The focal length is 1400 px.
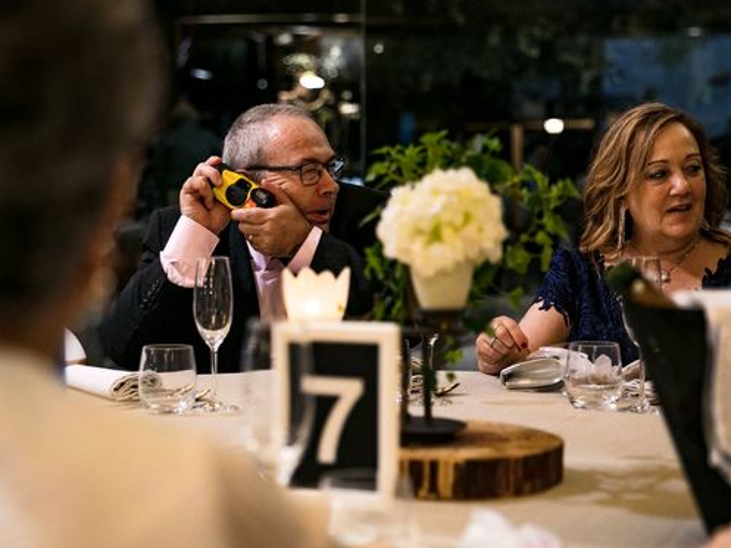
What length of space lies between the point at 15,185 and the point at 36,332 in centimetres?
13

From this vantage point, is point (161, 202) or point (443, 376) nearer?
point (443, 376)

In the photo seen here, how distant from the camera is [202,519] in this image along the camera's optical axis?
38.2 inches

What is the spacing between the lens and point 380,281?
88.2 inches

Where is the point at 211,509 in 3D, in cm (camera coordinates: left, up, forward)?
(11, -16, 97)

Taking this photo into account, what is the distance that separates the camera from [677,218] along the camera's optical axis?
3.78 metres

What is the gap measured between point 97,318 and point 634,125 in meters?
1.66

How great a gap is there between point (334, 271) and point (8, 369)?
261 cm

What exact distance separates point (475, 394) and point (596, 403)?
275 mm

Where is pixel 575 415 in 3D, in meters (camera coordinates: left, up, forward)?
(-0.41, -0.27, 2.73)

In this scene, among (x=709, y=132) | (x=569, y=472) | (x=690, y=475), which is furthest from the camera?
(x=709, y=132)

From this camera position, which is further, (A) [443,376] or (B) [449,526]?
(A) [443,376]

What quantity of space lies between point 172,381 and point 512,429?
772 mm

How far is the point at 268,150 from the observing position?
3.97 m

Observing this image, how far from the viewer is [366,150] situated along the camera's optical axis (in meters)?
6.31

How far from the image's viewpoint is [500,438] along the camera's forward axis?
220 centimetres

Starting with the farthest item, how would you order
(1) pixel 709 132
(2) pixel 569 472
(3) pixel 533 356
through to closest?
(1) pixel 709 132, (3) pixel 533 356, (2) pixel 569 472

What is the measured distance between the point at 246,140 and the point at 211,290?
133 cm

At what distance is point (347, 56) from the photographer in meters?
6.34

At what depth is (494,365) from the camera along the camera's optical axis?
325 cm

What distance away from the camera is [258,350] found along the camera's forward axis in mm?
1712

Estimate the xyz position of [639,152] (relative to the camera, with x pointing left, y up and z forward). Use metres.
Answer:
(-0.75, 0.34, 3.89)

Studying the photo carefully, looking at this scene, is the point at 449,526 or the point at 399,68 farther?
the point at 399,68
